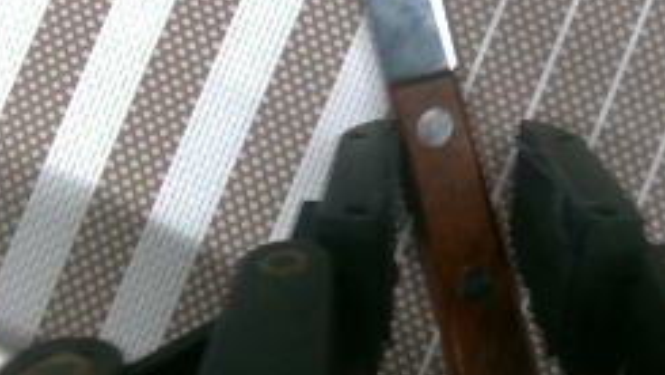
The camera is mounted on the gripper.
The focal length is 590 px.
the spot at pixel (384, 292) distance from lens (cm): 7.8
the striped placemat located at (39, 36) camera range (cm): 11.8
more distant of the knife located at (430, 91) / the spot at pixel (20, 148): spot at pixel (20, 148)
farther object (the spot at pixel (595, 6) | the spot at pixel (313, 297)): spot at pixel (595, 6)
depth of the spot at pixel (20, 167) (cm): 11.9
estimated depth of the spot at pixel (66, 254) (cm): 11.8
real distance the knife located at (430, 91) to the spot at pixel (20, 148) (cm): 8.0
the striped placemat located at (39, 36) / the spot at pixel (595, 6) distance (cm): 10.6
